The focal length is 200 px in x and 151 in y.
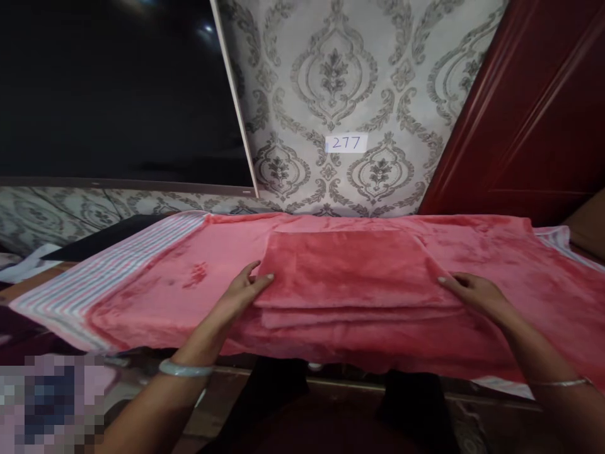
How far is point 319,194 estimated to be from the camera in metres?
0.77

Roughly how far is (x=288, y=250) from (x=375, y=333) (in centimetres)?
27.4

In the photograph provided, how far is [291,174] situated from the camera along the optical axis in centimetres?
72.8

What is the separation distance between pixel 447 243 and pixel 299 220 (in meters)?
0.50

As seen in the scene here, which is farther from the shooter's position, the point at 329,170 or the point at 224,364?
the point at 224,364

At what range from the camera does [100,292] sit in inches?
20.46

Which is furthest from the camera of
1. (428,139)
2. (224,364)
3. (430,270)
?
(224,364)

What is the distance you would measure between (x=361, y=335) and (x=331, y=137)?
669 mm

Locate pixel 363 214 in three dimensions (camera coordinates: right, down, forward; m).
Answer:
(0.251, -0.066, 0.802)

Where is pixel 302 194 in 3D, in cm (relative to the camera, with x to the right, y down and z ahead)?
(0.4, -16.5, 78.0)

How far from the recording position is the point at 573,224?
2.056 feet

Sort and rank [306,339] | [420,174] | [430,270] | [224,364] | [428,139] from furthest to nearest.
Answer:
[224,364]
[420,174]
[428,139]
[430,270]
[306,339]

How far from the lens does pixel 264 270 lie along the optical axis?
43.5cm

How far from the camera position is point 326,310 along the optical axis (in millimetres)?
368

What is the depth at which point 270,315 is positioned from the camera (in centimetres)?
37.8

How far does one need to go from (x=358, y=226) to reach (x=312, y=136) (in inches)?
16.09

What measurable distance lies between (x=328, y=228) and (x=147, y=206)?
2.712 feet

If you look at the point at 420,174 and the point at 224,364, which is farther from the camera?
the point at 224,364

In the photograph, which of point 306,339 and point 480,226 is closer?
point 306,339

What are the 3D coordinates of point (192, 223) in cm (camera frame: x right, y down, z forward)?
(-39.9, -1.6, 78.0)

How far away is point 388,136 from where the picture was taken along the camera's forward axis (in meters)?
0.59

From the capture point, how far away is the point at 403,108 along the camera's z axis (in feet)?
1.75

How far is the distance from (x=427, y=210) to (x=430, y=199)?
2.34 inches
